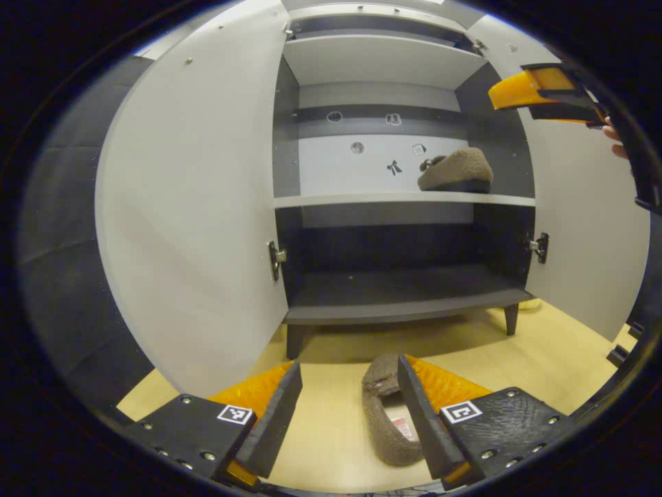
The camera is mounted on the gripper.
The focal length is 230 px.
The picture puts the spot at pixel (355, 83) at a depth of 46.9 centimetres.
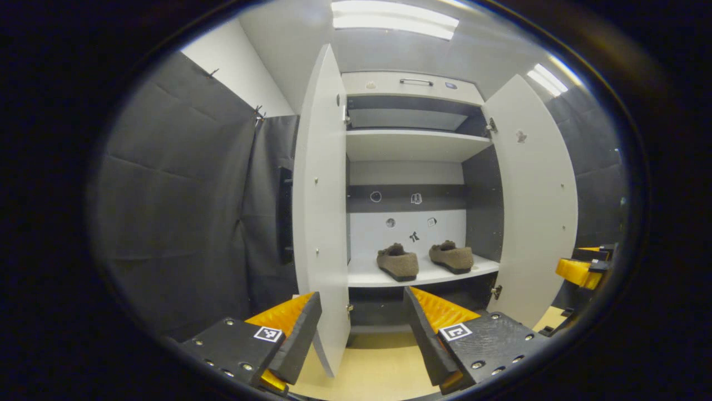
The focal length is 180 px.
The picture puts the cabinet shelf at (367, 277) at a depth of 47.5 centimetres.
